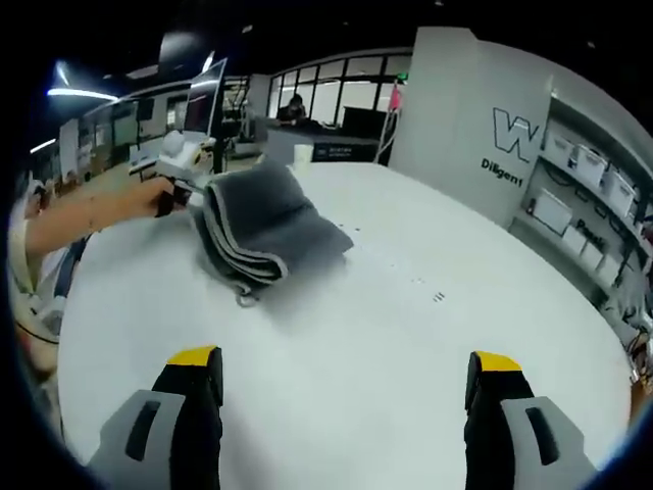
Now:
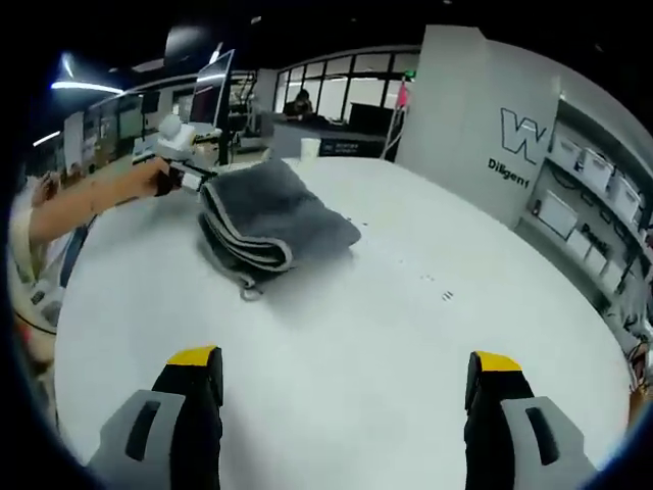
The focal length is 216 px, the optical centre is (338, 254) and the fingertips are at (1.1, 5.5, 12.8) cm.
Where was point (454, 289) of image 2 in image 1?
[446, 291]
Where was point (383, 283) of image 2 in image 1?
[375, 287]
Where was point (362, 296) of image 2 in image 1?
[355, 301]
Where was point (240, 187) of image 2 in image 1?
[236, 195]
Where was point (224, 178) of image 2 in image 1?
[220, 186]
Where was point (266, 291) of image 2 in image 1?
[262, 298]
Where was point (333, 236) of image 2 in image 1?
[325, 244]
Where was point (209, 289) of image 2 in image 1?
[206, 299]
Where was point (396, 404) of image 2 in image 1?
[390, 406]
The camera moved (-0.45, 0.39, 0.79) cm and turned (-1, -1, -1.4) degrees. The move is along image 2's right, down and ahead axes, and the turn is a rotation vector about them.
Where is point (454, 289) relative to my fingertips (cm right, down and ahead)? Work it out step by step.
In image 1: (446, 291)
Lens distortion: too large to triangulate
Depth: about 30.1 cm
Right of the camera: about 18.2 cm
Down from the camera: about 5.4 cm
Offset = (right, down, depth) - fingertips = (18.2, 5.4, 30.1) - (1.1, 5.5, 12.8) = (17.1, -0.1, 17.3) cm
Between the fingers? no
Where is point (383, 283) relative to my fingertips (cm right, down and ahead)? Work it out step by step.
In image 1: (375, 287)
Lens distortion: small
Corrected for the turn = (375, 287) rotated by (1, 1, 1.4) degrees = (378, 284)
Shift in x = 378 - 383 = -5 px, too small to triangulate
Depth: about 28.9 cm
Right of the camera = (x - centre x) * depth / focal length = (383 - 338) * 28.9 / 216 = 6.0 cm
Down from the camera = (y - centre y) * depth / focal length = (283 - 254) * 28.9 / 216 = 3.9 cm
Offset = (right, down, depth) - fingertips = (6.0, 3.9, 28.9) - (1.1, 5.5, 12.8) = (4.9, -1.6, 16.1) cm
Between the fingers? no
